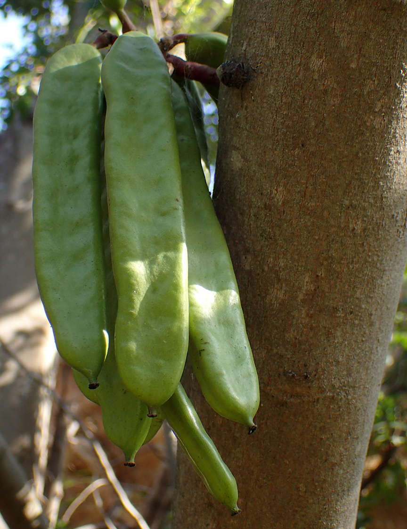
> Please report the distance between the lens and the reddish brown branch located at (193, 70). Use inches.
11.3 inches.
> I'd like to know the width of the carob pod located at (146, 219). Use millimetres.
24 millimetres.
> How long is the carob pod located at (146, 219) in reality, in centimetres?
12.8 centimetres.
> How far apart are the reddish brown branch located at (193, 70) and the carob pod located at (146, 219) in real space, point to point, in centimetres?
9.3 centimetres.
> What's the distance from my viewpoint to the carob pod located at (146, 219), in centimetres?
22.5 centimetres.
